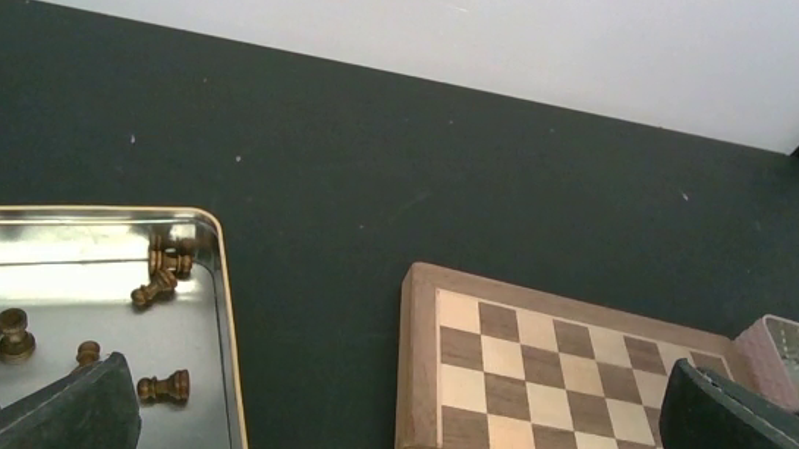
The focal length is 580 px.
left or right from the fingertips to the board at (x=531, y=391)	right
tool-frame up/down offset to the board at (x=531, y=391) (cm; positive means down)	21.0
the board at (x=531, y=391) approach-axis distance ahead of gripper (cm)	22.0
